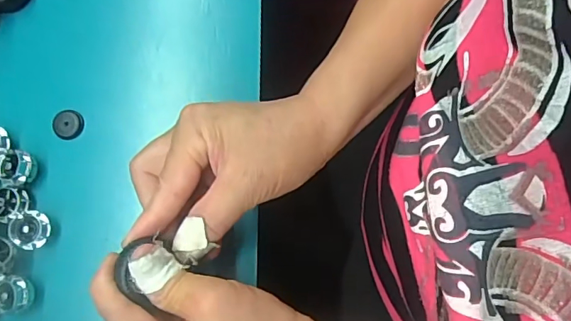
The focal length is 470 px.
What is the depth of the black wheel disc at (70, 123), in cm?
33.2
